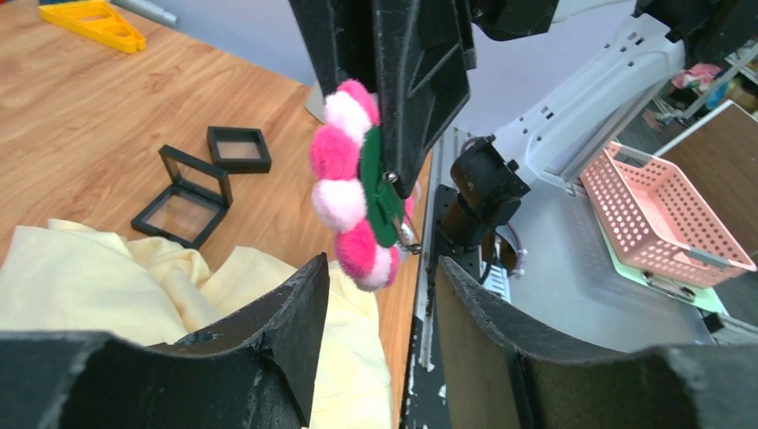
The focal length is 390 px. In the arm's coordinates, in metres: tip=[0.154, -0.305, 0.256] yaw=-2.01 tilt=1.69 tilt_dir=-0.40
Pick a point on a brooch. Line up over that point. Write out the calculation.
Brooch: at (353, 192)
Going straight down, the gripper lands at: (382, 263)
Gap right in the picture ≈ -0.022 m
Gap up in the picture ≈ -0.014 m (measured parallel to the ground, though from here the point appears above the landing spot)
Picture right, in the arm's axes = (cos(yaw), sin(yaw)) = (cos(-2.01), sin(-2.01)) = (-0.425, -0.905)
Picture up, in the arm's axes = (-sin(yaw), cos(yaw)) = (0.905, -0.425)
Move = gap right × picture right + gap up × picture up = -0.022 × (-0.425, -0.905) + (-0.014) × (0.905, -0.425) = (-0.003, 0.026) m
Goal = tip + move = (0.154, -0.305) + (-0.003, 0.026) = (0.151, -0.279) m
Distance to move = √((-0.003)² + 0.026²) = 0.026 m
Lined up before the move (within 0.02 m)? 0.026 ≥ 0.02, so no
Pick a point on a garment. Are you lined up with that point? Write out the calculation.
Garment: at (125, 286)
Going straight down, the gripper lands at: (382, 263)
Gap right in the picture ≈ -0.132 m
Gap up in the picture ≈ 0.053 m (measured parallel to the ground, though from here the point appears below the landing spot)
Picture right, in the arm's axes = (cos(yaw), sin(yaw)) = (cos(-2.01), sin(-2.01)) = (-0.425, -0.905)
Picture up, in the arm's axes = (-sin(yaw), cos(yaw)) = (0.905, -0.425)
Move = gap right × picture right + gap up × picture up = -0.132 × (-0.425, -0.905) + 0.053 × (0.905, -0.425) = (0.104, 0.097) m
Goal = tip + move = (0.154, -0.305) + (0.104, 0.097) = (0.258, -0.208) m
Distance to move = √(0.104² + 0.097²) = 0.142 m
Lined up (within 0.02 m)? 0.142 ≥ 0.02, so no
